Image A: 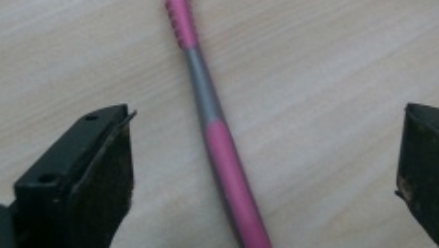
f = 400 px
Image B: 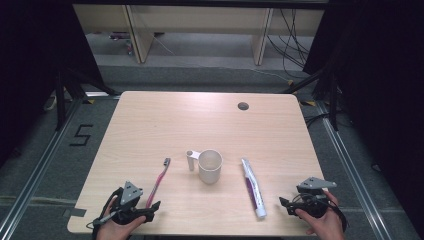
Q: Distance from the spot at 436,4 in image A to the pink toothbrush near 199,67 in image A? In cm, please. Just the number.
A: 10.5
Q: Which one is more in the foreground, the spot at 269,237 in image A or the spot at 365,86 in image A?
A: spot at 269,237 in image A
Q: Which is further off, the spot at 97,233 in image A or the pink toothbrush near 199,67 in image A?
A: pink toothbrush near 199,67 in image A
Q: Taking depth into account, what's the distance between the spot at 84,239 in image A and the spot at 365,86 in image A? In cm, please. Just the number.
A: 11.4
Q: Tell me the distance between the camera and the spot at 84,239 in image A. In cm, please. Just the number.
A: 7.3
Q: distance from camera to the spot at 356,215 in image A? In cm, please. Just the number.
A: 12.8
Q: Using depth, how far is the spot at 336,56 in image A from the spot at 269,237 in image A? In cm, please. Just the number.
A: 7.4
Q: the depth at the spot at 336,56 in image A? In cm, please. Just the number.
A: 15.4
